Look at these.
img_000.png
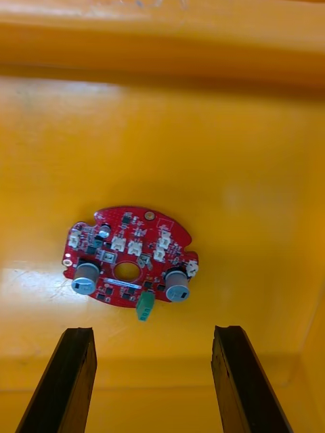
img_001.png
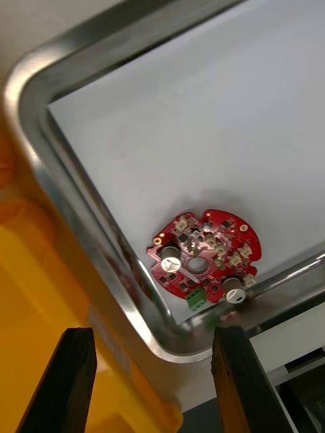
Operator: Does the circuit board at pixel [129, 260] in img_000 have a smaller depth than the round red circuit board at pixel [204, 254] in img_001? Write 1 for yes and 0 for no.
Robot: 1
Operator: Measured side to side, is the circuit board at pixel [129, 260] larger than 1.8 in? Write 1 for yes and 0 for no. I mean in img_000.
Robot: 1
